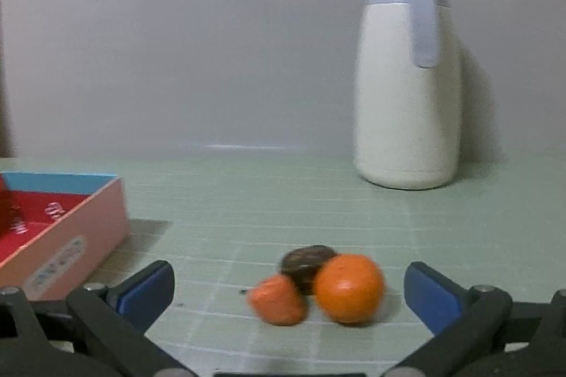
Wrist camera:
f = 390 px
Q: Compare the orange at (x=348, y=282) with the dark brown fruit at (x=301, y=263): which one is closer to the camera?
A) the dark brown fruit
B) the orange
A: B
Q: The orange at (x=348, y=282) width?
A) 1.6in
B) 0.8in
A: A
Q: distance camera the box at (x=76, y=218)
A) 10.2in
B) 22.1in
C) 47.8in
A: A
